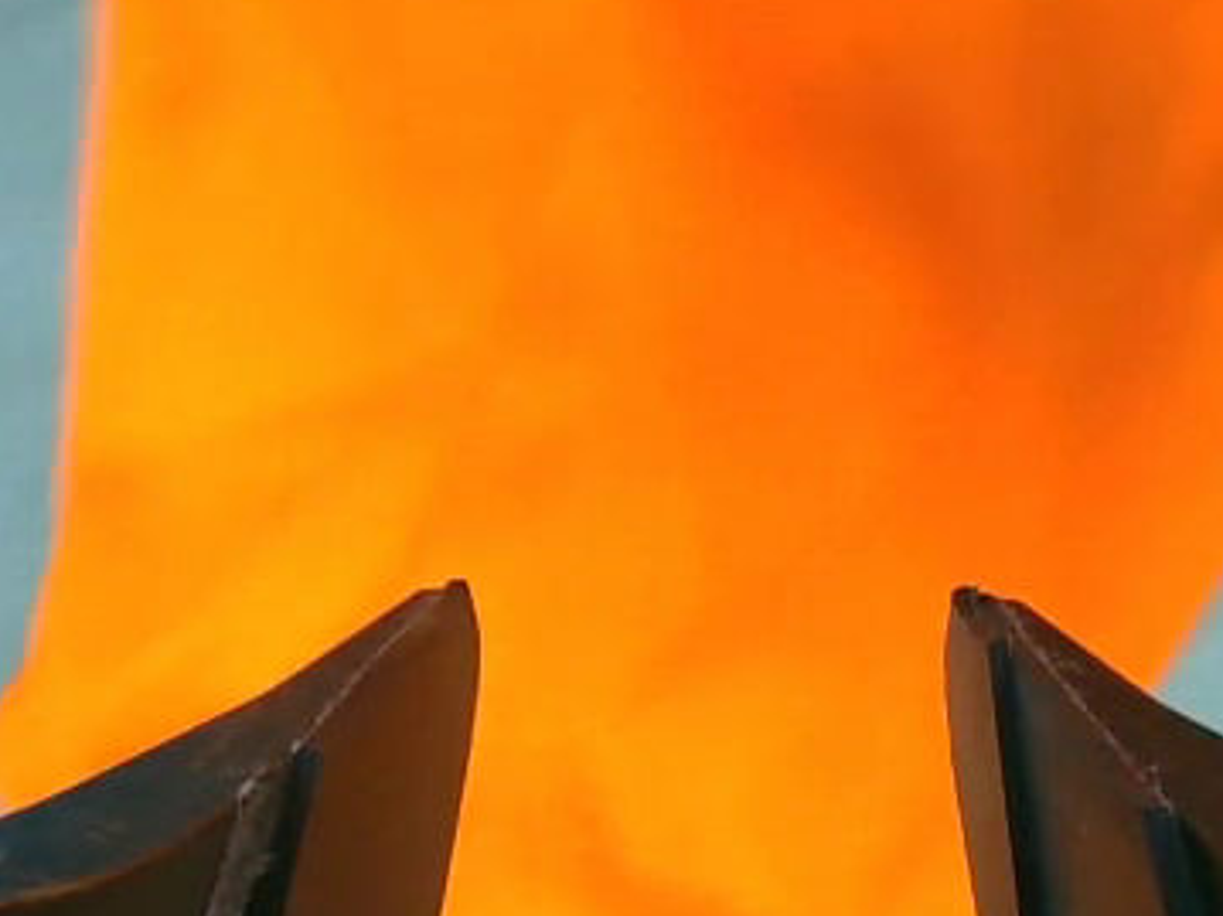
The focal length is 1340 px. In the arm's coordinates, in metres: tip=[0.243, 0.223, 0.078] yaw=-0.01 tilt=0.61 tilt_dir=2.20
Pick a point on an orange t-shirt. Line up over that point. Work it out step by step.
Orange t-shirt: pixel (768, 161)
Where the gripper would land: (868, 451)
Offset right in the picture ≈ -0.016 m
Offset up in the picture ≈ 0.042 m
Picture right, in the arm's axes = (cos(yaw), sin(yaw)) = (cos(-0.01), sin(-0.01)) = (1.000, -0.010)
Picture up, in the arm's axes = (-sin(yaw), cos(yaw)) = (0.010, 1.000)
Move = offset right × picture right + offset up × picture up = -0.016 × (1.000, -0.010) + 0.042 × (0.010, 1.000) = (-0.016, 0.042) m
New position = tip + move = (0.243, 0.223) + (-0.016, 0.042) = (0.227, 0.265) m
Distance to move = √((-0.016)² + 0.042²) = 0.045 m
Lined up before the move (within 0.02 m)? 0.045 ≥ 0.02, so no
